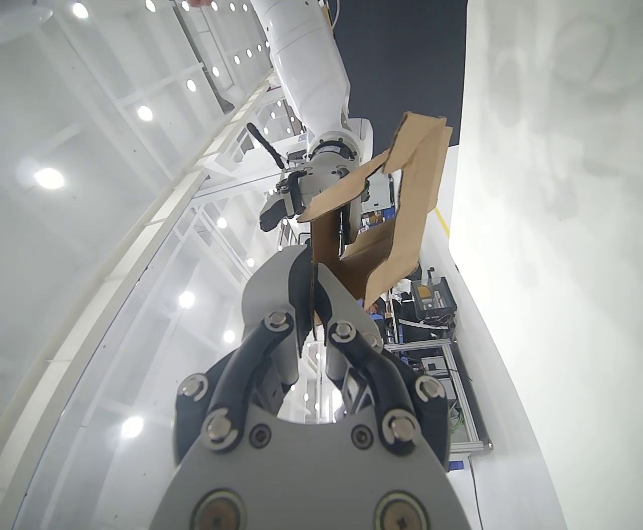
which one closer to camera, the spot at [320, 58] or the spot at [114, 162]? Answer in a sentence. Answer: Comparing the spot at [320, 58] with the spot at [114, 162], the nearer to the camera is the spot at [320, 58].
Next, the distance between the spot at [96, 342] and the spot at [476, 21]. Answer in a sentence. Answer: Going straight from the spot at [96, 342] to the spot at [476, 21] covers 5.25 m.
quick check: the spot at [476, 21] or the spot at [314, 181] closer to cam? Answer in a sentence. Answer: Out of the spot at [476, 21] and the spot at [314, 181], closest to the camera is the spot at [314, 181].
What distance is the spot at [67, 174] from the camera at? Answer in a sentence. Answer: From where the picture was taken, the spot at [67, 174] is about 3.66 m away.
